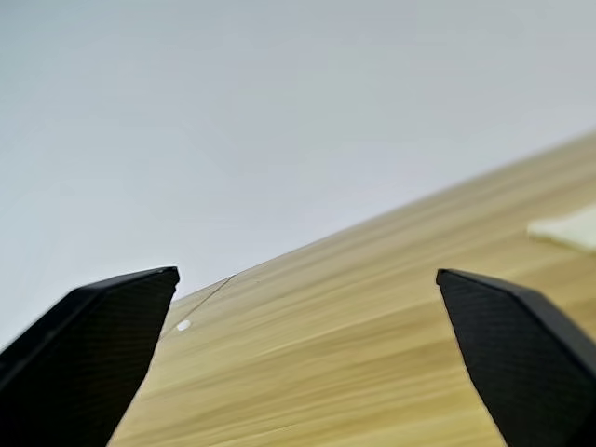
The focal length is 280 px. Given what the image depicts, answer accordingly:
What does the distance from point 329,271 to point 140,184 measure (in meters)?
0.476

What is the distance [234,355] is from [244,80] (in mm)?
506

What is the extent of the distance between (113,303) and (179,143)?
2.056 ft

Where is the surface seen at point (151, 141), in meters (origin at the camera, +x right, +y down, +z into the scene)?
(-0.326, -0.217, 0.608)

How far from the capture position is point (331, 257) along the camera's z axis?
21.90 inches

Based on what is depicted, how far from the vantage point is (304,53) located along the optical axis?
1.772ft

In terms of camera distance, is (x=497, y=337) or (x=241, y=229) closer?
(x=497, y=337)

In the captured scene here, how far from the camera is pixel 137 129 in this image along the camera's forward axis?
1.979 ft

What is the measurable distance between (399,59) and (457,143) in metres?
0.203

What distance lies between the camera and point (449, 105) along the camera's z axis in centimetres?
56.2

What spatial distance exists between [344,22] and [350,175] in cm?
27.7

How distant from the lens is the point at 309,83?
0.557 metres

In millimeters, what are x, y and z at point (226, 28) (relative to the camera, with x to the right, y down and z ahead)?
(-144, -405, 534)

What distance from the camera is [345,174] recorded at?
613 millimetres

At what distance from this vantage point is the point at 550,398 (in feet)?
0.166

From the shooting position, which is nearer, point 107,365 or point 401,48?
point 107,365

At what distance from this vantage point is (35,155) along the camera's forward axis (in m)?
0.633

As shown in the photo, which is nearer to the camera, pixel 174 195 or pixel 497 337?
pixel 497 337

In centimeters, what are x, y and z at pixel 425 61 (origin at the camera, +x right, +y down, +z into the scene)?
(23.3, -34.3, 53.8)

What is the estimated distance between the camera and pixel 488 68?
53.7 cm

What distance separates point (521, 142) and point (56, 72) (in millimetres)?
969
